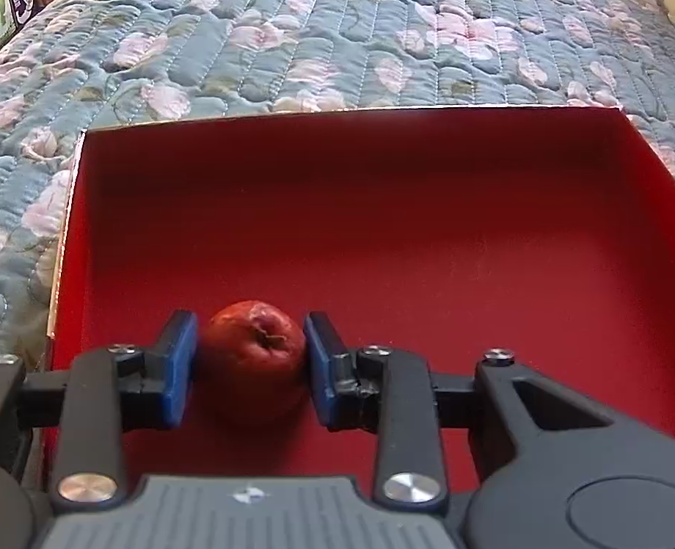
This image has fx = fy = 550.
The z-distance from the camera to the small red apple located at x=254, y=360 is 13.1 centimeters.
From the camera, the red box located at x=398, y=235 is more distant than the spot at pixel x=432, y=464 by 13.4 centimeters.
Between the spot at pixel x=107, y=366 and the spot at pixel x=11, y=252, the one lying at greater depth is the spot at pixel x=11, y=252.
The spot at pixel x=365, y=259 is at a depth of 19.9 centimeters.
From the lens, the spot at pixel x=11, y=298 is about 16.8 centimeters away.
